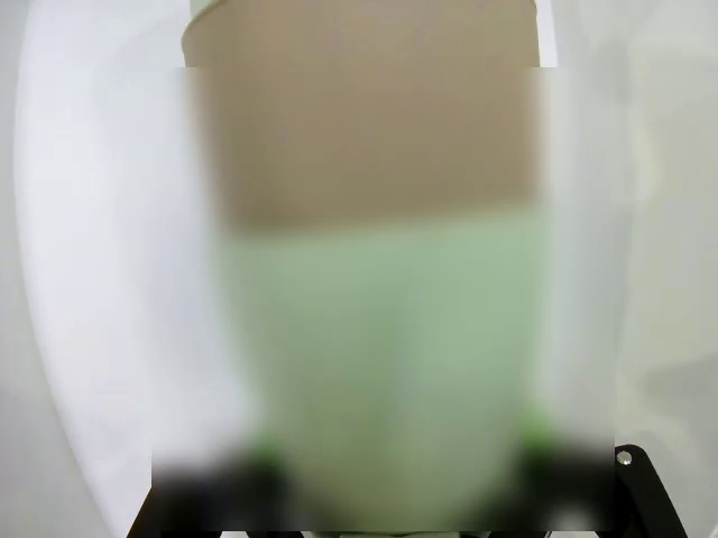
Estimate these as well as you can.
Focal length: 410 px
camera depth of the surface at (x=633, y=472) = 0.07 m
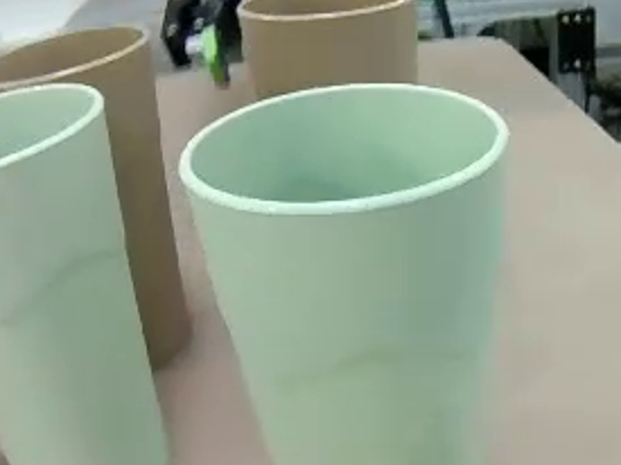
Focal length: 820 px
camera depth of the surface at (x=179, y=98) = 0.81 m
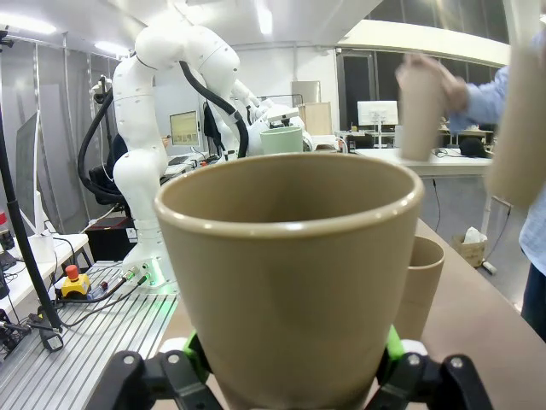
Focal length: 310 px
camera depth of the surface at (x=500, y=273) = 2.03 m
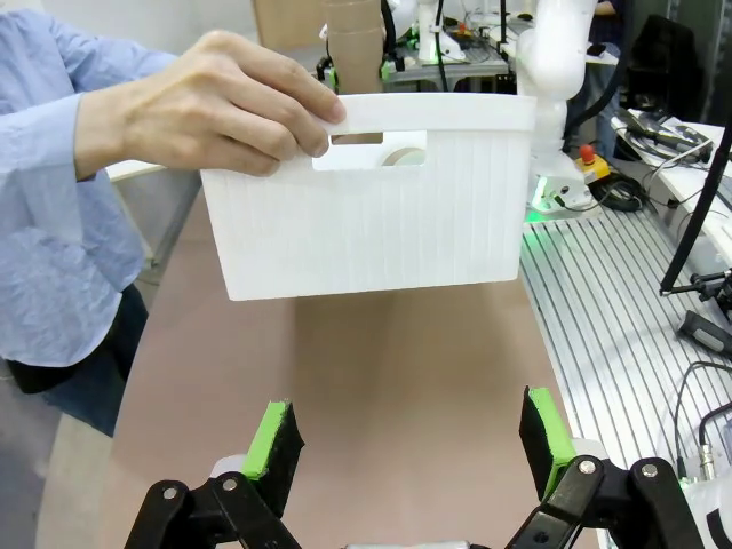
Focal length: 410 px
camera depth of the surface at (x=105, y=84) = 0.46 m
